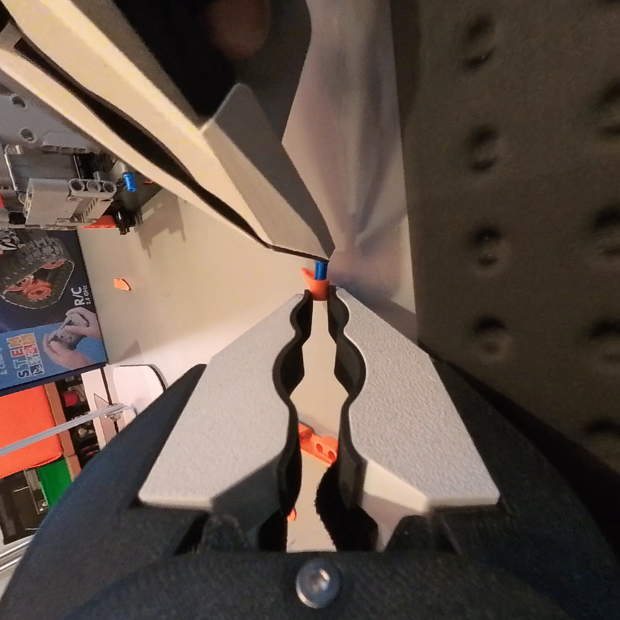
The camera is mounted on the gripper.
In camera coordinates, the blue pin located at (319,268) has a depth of 13.7 centimetres.
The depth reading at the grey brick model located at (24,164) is 19.9 centimetres.
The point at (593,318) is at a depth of 7.3 centimetres.
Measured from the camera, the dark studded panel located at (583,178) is 7.1 centimetres away.
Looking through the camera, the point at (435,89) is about 9.1 centimetres away.
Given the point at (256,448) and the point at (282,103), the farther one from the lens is the point at (282,103).
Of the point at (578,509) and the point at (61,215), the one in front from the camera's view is the point at (578,509).
